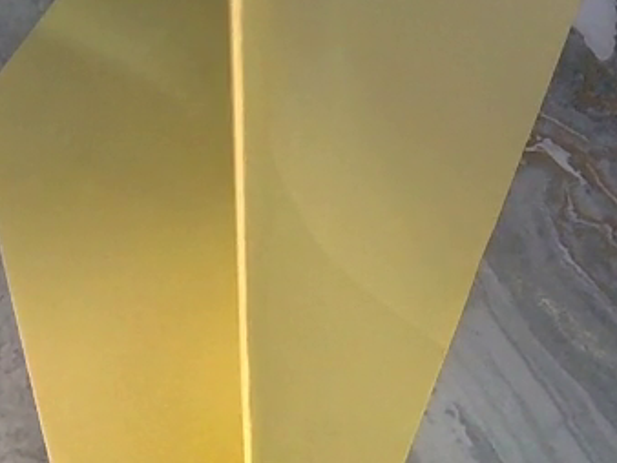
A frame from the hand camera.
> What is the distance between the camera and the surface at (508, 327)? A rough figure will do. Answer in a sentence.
The camera is 133 mm from the surface at (508, 327).
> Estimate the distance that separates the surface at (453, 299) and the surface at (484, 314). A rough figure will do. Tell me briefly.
Estimated: 6 mm.
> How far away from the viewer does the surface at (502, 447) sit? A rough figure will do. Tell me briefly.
Approximately 126 mm.
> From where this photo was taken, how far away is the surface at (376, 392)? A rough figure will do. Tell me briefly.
Close to 125 mm.
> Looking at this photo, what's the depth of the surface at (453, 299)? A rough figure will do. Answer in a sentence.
That's 133 mm.
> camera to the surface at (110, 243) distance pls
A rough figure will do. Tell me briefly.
Looks like 126 mm.
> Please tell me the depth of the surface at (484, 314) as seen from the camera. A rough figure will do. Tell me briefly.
About 133 mm from the camera.
